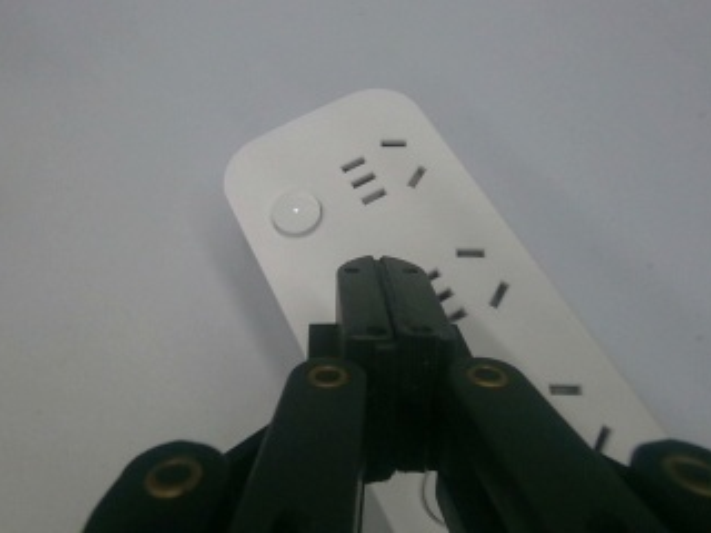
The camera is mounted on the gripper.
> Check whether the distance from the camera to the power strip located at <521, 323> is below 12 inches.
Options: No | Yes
Yes
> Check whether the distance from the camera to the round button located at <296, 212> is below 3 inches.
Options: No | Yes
No
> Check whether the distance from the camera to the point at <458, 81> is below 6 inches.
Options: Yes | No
No
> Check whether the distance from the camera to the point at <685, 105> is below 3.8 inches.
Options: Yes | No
No
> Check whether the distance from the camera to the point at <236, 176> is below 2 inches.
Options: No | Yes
No
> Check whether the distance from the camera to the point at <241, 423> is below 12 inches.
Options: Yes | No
Yes
